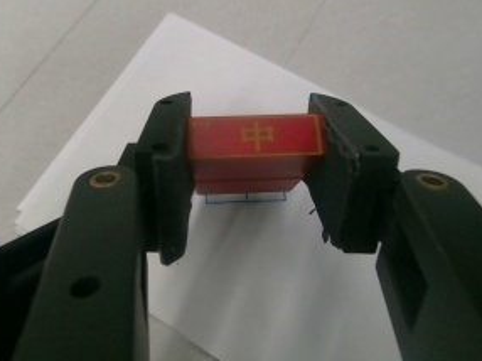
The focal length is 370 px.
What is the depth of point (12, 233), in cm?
13.3
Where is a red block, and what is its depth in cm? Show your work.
Position in the image: (255, 154)
Edge pixels: (190, 155), (324, 152)
Span in pixels = sqrt((324 - 190)^2 + (155 - 152)^2) = 134 px
Physical span ≈ 3.1 cm
Distance = focal length * physical span / span in pixels = 370 * 3.1 / 134 = 8.6 cm
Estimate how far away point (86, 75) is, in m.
0.155
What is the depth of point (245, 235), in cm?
13.3
